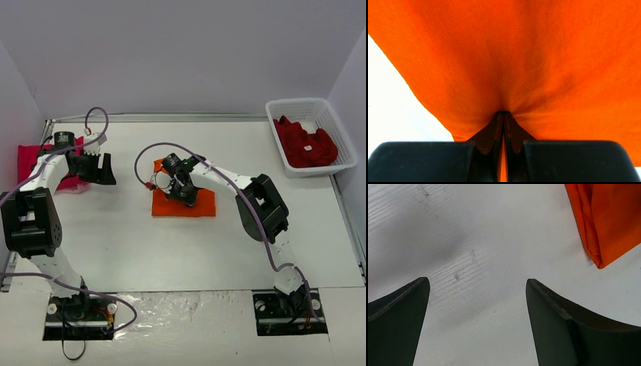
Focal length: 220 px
Looking at the gripper, is the orange shirt at (616, 187) off to its left or its right? -> right
What is the forward (approach-axis) distance from the jaw tips to the orange shirt at (616, 187)? -> approximately 12.6 centimeters
